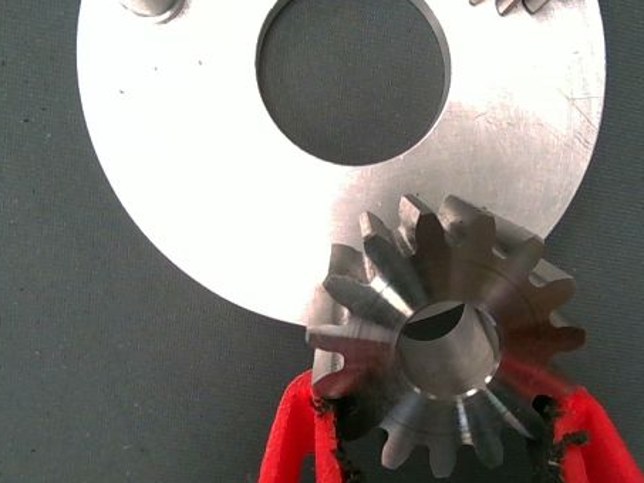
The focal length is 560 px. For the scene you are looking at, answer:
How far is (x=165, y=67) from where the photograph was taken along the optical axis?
0.459ft

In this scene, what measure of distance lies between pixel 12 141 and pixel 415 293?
117mm

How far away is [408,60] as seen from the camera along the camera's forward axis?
0.481 feet

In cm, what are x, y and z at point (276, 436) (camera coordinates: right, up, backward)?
(-0.6, -2.8, -7.9)

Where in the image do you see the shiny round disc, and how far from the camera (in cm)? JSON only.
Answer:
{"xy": [172, 148], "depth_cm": 14.2}

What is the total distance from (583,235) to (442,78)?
0.059m

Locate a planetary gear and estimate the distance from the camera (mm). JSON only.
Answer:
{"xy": [449, 348], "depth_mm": 93}

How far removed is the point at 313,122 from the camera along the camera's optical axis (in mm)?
147

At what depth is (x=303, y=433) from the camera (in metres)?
0.082

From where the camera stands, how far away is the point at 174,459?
6.02 inches

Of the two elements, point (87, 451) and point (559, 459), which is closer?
point (559, 459)

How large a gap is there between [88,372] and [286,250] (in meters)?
0.062

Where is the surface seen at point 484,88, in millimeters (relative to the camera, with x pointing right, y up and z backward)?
(42, 40, -141)

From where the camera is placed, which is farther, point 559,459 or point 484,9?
point 484,9

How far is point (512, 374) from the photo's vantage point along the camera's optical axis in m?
0.081

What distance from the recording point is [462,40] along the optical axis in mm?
141

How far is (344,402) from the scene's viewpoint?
85 mm
